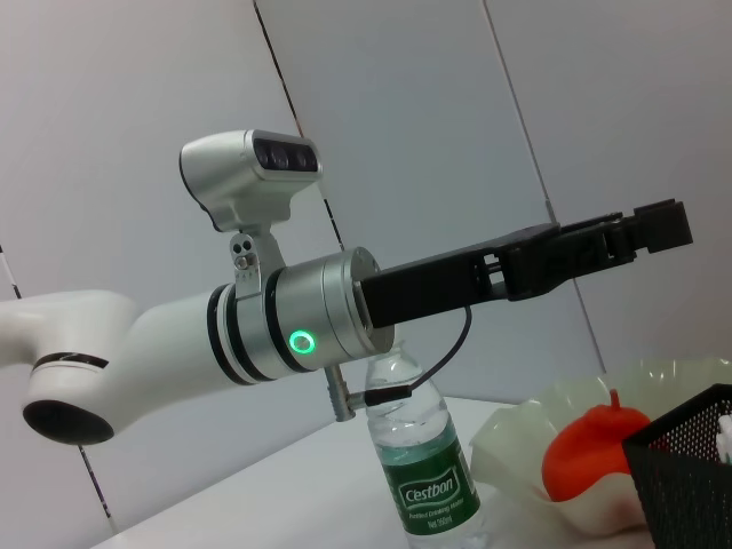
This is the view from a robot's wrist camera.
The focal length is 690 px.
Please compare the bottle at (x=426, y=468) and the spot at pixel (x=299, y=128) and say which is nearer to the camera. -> The bottle at (x=426, y=468)
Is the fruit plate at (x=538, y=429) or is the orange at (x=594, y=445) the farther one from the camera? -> The fruit plate
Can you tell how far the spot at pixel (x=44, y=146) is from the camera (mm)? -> Around 824 millimeters
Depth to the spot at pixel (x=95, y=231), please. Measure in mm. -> Around 843 millimeters
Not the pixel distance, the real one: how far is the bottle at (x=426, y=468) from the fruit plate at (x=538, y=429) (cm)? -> Around 14.7 centimeters
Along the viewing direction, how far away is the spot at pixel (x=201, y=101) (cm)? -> Around 91.1 centimeters
